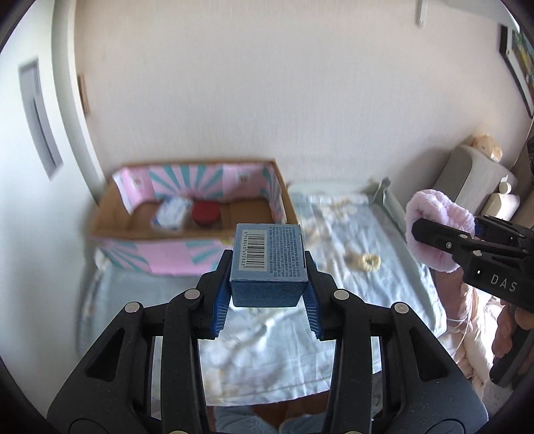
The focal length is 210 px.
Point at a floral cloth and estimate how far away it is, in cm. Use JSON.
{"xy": [267, 351], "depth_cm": 22.0}
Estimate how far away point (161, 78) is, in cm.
22.5
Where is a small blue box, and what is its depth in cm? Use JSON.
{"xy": [269, 257], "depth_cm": 10.2}
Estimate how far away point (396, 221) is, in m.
0.383
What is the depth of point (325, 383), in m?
0.190
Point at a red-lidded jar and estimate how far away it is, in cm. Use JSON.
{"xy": [206, 214], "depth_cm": 31.4}
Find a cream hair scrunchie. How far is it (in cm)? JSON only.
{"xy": [365, 262], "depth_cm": 32.5}
